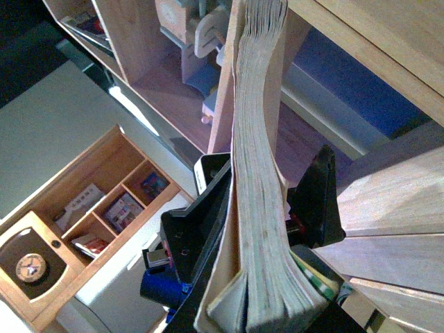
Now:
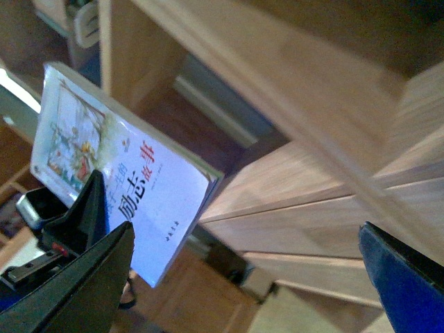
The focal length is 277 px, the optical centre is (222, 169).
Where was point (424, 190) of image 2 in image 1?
out of view
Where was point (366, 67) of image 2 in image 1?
out of view
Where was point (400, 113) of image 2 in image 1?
out of view
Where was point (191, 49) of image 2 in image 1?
[338, 43]
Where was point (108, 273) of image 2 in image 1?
on the gripper
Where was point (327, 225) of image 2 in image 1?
out of view
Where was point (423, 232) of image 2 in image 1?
out of view
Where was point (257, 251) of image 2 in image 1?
[367, 279]
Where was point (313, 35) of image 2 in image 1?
out of view
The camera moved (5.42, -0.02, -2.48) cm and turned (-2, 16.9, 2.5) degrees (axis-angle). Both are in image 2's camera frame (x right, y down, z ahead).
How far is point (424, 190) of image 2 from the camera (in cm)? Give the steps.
Match in image 1: out of view, so can't triangulate
Estimated depth ≈ 24.9 cm
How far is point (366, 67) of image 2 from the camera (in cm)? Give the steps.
Match in image 1: out of view, so can't triangulate
Estimated depth ≈ 32.3 cm
